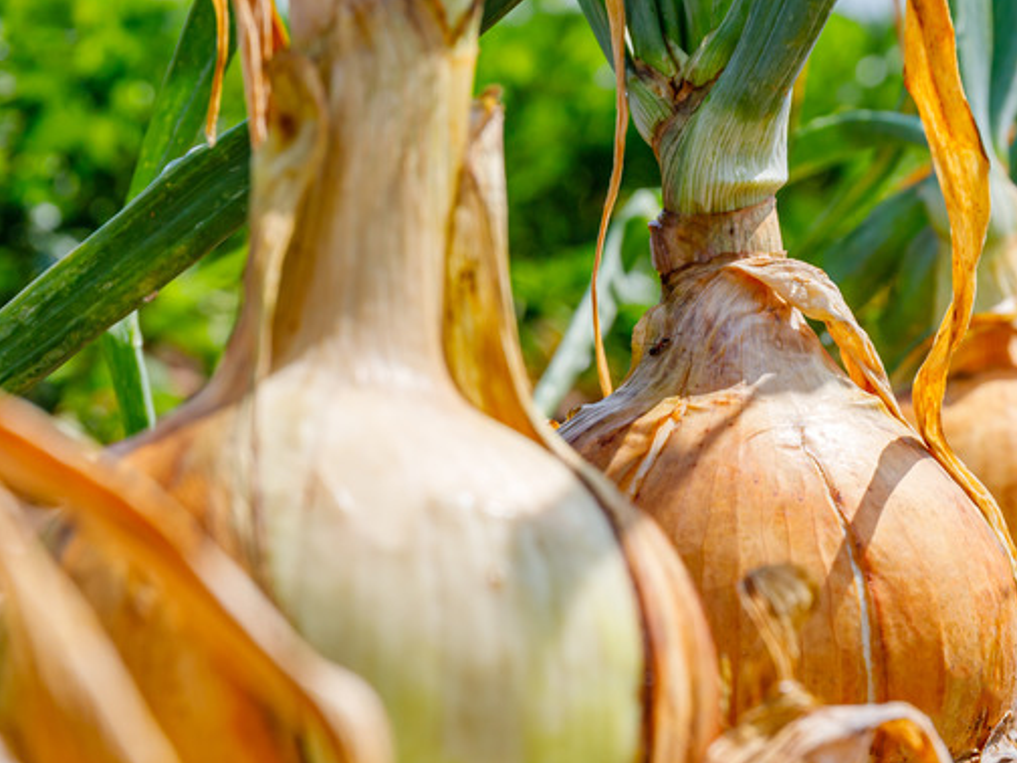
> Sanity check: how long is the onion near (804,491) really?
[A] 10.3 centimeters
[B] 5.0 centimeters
[A] 10.3 centimeters
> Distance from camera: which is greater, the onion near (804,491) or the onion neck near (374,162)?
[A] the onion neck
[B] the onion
[B] the onion
